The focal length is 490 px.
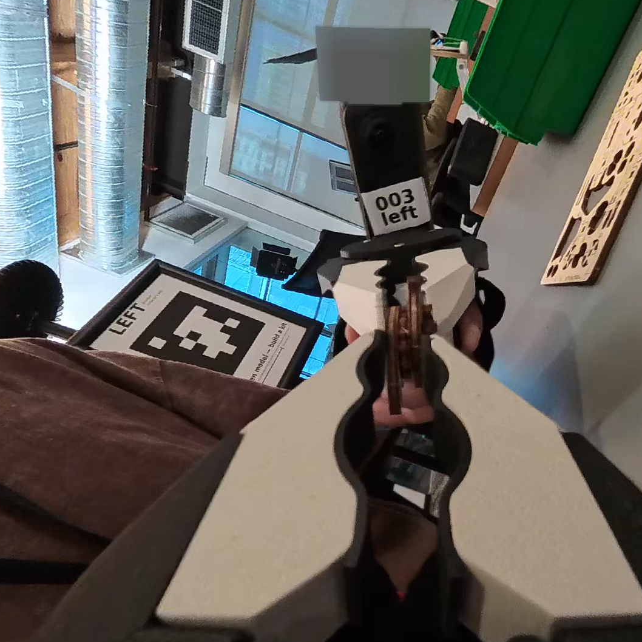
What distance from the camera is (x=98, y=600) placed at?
0.068 m

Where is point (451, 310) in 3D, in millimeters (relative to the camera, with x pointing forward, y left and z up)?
(189, -53, 4)

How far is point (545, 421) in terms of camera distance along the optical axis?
0.090m

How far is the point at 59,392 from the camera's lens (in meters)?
0.416

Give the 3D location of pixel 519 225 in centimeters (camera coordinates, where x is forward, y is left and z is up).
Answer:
(50.4, -21.2, 9.9)

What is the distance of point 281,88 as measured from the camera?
530.2 centimetres

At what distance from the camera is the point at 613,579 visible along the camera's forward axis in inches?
2.25

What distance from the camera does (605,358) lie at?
212 millimetres

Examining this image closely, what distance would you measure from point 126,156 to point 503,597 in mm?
4156

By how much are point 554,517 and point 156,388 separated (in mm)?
425

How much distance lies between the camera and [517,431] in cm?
8.8

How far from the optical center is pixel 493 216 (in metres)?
0.696

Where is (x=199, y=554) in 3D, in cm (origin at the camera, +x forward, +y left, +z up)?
(7.2, 1.7, -3.5)

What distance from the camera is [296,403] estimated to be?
0.105m
